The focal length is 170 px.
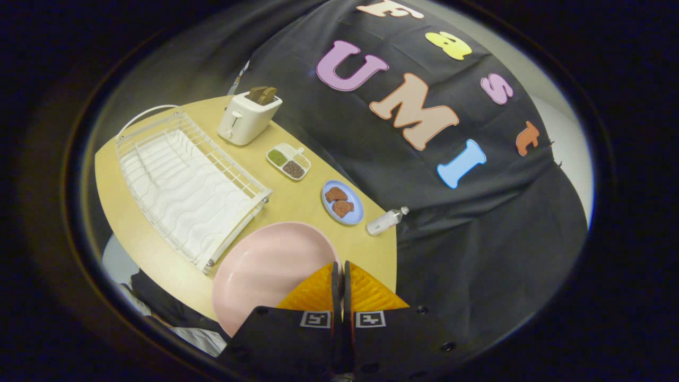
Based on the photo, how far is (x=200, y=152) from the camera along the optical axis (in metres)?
0.349

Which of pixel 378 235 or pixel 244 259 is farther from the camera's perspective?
pixel 378 235

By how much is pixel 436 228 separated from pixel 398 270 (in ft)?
1.243

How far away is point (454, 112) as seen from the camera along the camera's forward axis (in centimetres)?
56.5

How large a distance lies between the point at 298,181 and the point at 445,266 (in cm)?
87.0

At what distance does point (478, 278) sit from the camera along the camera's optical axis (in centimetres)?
55.6

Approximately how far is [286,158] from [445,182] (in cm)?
73.6

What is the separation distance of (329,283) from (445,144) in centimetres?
82.2

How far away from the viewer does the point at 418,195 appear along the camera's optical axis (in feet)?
2.714

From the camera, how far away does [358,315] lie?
0.206 ft

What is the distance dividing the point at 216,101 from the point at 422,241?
1.432 m

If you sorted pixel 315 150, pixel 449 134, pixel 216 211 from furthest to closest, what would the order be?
1. pixel 315 150
2. pixel 449 134
3. pixel 216 211

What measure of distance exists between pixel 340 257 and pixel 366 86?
2.588ft

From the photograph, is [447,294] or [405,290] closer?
[447,294]

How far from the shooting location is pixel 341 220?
57.5 centimetres

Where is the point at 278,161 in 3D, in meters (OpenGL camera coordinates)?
(-0.223, 0.144, -0.558)

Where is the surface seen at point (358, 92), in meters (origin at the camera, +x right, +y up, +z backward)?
(0.069, 0.543, -0.637)

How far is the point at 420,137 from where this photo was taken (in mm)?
689

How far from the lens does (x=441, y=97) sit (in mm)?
544

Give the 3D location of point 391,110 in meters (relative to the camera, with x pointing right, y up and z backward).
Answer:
(0.213, 0.445, -0.654)

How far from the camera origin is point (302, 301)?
82 millimetres

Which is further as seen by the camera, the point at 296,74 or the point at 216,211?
the point at 296,74

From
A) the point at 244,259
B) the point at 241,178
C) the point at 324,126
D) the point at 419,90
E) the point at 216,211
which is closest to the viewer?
the point at 244,259
